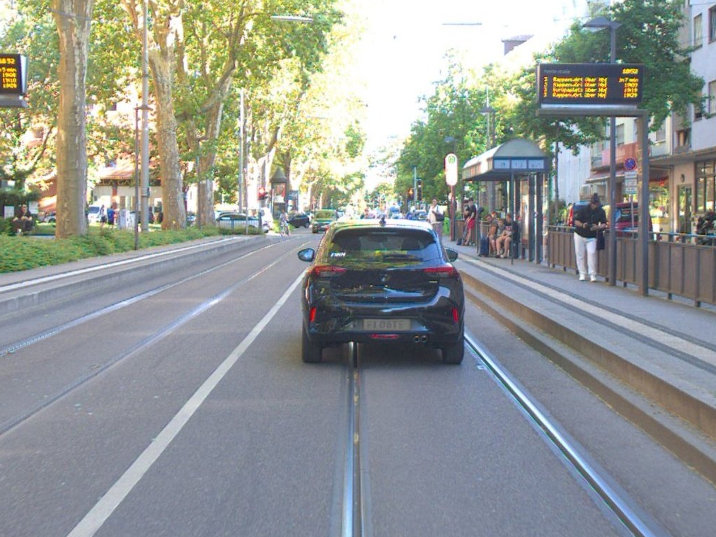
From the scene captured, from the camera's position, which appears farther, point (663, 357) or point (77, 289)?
point (77, 289)

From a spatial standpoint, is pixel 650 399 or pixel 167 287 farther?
pixel 167 287

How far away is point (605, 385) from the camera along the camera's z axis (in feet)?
31.6

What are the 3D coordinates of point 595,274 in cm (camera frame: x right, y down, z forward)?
(447, 12, 2146)

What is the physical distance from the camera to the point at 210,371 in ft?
36.7

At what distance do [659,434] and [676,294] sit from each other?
986 cm

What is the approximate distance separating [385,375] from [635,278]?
9.52 m

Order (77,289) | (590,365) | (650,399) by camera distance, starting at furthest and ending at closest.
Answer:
1. (77,289)
2. (590,365)
3. (650,399)

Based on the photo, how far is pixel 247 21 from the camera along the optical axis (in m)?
55.2

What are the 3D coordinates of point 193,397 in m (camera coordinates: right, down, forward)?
(-1.36, 1.02, 9.58)

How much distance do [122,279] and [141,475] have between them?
1728 cm

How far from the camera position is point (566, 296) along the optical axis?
16685 mm

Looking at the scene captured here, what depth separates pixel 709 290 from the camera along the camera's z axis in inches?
603

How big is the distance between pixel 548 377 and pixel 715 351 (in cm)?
154

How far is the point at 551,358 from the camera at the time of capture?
11.9m

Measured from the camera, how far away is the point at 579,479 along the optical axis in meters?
6.84

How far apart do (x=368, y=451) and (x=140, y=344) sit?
661cm

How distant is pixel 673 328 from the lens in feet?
39.6

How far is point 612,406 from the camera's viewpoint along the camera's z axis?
29.6 feet

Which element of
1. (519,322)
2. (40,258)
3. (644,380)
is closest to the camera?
(644,380)

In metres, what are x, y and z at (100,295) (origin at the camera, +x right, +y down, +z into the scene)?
(-4.60, 0.45, 20.55)

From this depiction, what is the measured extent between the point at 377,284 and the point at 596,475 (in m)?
4.40

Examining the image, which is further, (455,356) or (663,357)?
(455,356)
